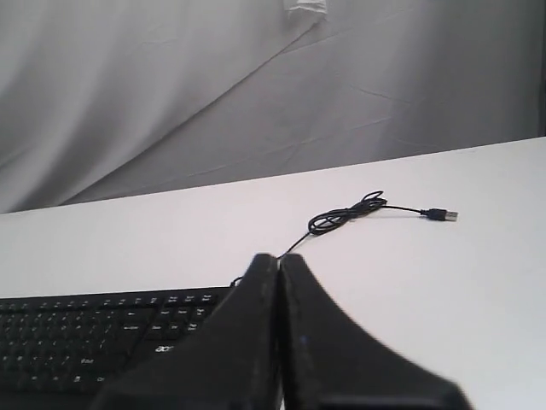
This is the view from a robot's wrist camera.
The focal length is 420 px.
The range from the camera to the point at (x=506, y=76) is 1079 millimeters.
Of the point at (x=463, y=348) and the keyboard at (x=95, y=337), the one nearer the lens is the point at (x=463, y=348).
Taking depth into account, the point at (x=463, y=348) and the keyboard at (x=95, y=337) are 336 millimeters apart.
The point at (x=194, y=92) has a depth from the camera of 1169 millimeters.
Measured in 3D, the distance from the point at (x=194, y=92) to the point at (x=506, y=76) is 817 millimeters.
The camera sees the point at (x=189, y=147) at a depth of 1251 millimeters.
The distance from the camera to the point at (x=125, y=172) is 1307 millimeters.
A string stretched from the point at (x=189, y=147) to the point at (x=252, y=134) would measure 191 millimeters.
